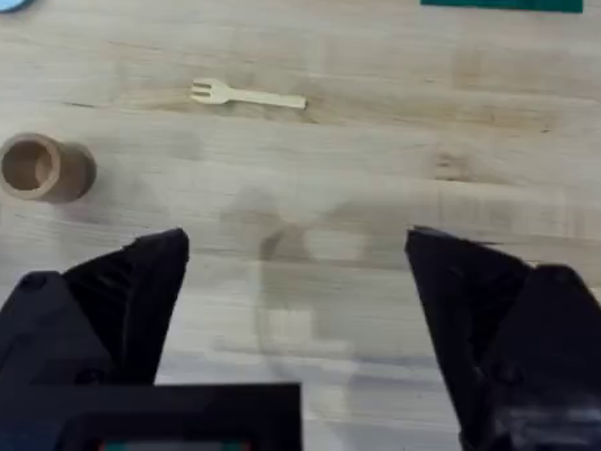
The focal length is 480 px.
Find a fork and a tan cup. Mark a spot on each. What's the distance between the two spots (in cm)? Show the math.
Fork: pixel (213, 91), depth ≈ 47.1 cm
Tan cup: pixel (44, 166), depth ≈ 44.4 cm
Gap across the image ≈ 17.0 cm
Depth gap = 47.1 − 44.4 = 2.7 cm
Straight-line distance = √(gap across the image² + depth gap²) = √(17.0² + 2.7²) = 17.2 cm
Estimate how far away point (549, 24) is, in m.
0.487
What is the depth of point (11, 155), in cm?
41.9
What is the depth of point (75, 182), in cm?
44.1
